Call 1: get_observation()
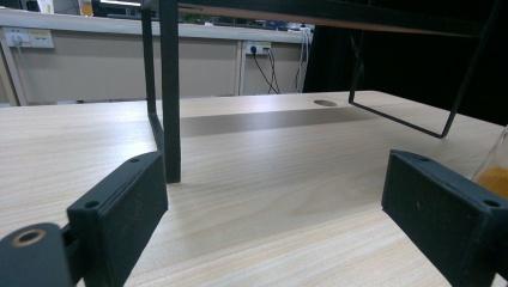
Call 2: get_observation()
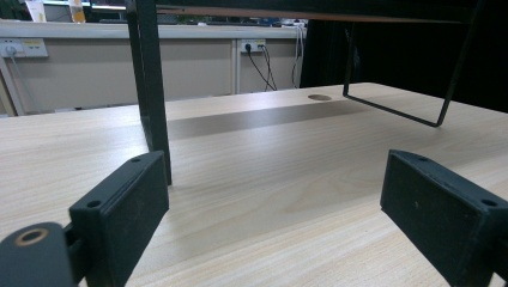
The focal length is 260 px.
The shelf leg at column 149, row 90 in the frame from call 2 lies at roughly sixteen centimetres from the camera.
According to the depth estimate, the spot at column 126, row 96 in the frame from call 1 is one hundred thirty-three centimetres from the camera.
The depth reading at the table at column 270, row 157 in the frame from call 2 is twenty-four centimetres.
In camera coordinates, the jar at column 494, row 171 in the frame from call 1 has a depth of fifteen centimetres.
